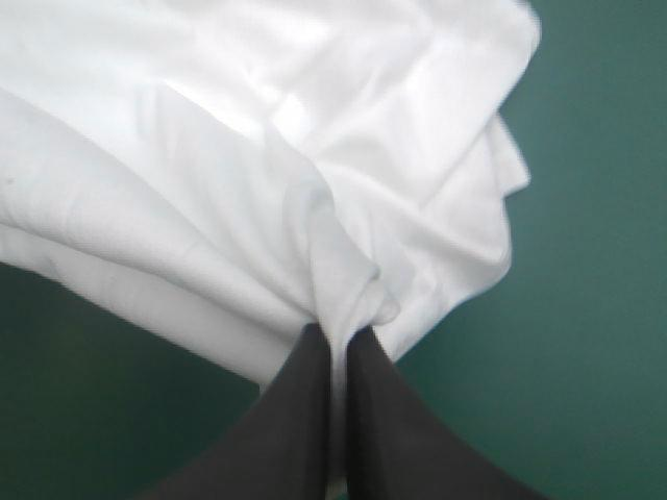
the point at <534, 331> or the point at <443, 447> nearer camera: the point at <443, 447>
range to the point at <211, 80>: 0.254 m
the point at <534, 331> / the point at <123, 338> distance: 0.203 m
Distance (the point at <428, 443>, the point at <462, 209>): 0.180 m
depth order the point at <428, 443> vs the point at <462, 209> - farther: the point at <462, 209>
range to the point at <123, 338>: 0.266 m
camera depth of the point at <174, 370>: 0.262 m
